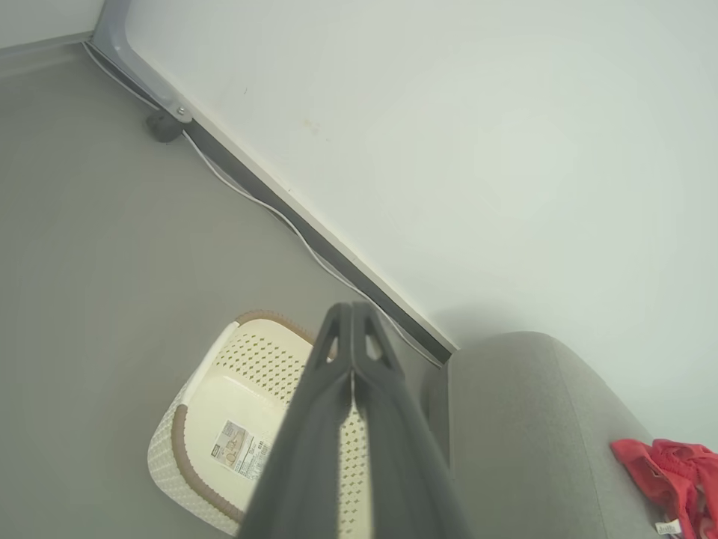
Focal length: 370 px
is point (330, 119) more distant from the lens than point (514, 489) Yes.
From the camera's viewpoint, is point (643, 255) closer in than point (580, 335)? Yes.
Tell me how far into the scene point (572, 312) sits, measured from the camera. 34.5 inches.
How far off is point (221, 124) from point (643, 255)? 36.5 inches.
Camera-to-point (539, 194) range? 28.6 inches.
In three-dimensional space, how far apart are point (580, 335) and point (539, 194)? 16.6 inches.
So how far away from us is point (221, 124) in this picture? 30.7 inches.
